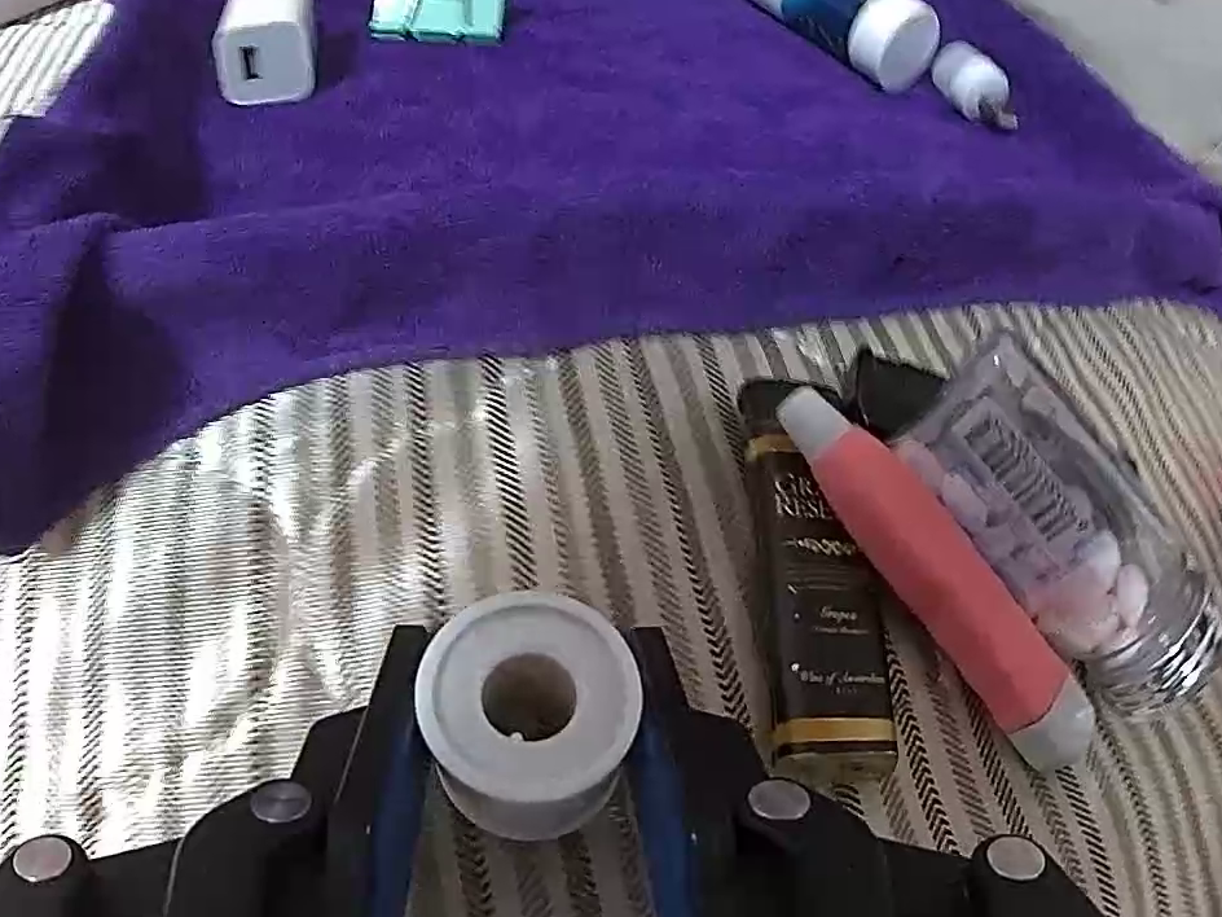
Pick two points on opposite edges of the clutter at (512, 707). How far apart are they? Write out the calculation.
Physical size ≈ 2.8 cm
Endpoints: (420, 668), (624, 755)
Apparent size = √((624 - 420)² + (755 - 668)²) = 222 px
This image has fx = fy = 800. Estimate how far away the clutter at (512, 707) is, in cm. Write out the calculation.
Depth = focal length × physical size / apparent size = 800 × 2.8 / 222 = 10.1 cm
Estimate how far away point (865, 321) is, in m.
0.18
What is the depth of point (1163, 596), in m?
0.11
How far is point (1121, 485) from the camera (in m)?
0.11
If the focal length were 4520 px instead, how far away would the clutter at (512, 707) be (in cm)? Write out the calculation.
Depth = focal length × physical size / apparent size = 4520 × 2.8 / 222 = 57.0 cm
